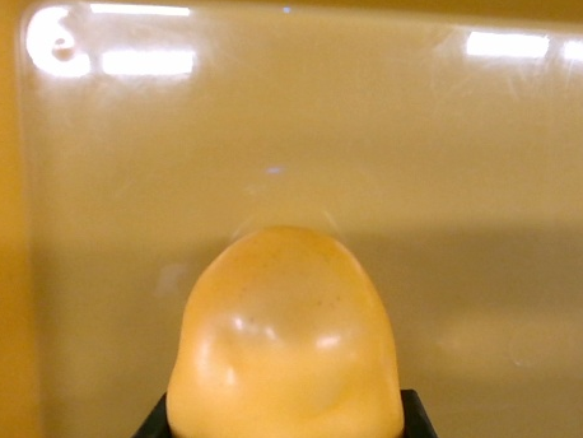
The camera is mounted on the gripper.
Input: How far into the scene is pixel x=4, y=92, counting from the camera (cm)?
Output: 15.6 cm
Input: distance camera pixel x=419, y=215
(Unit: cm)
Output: 16.5 cm
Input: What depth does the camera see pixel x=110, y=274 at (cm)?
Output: 17.0 cm
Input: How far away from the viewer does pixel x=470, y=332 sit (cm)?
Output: 17.0 cm
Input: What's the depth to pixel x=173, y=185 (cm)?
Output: 16.6 cm
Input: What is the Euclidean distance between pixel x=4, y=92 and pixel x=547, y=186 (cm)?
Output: 17.6 cm
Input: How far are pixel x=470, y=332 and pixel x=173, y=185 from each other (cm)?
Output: 11.5 cm
